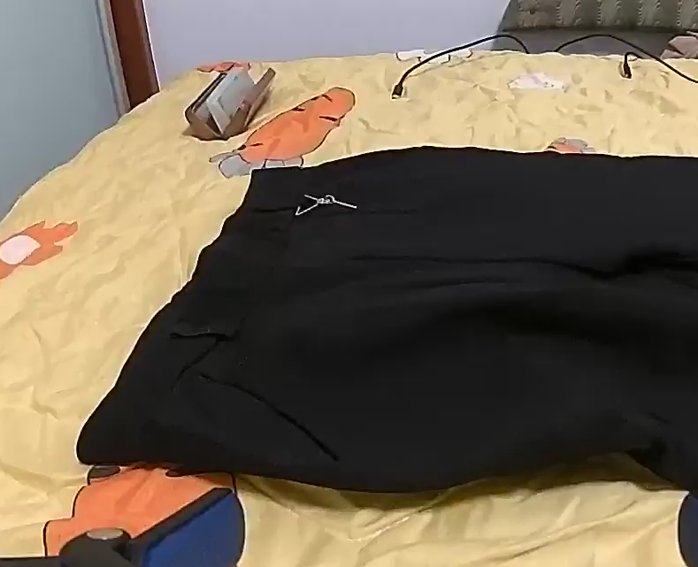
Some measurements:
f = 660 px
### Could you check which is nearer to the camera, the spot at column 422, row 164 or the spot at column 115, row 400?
The spot at column 115, row 400

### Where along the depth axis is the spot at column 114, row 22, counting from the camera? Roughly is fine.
Approximately 124 cm

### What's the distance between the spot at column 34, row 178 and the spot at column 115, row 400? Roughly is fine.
Approximately 86 cm

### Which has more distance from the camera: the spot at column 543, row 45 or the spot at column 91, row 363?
The spot at column 543, row 45

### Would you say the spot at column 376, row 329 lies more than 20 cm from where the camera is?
Yes

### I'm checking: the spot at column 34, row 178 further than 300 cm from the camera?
No

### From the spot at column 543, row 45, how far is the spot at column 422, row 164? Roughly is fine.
Approximately 80 cm

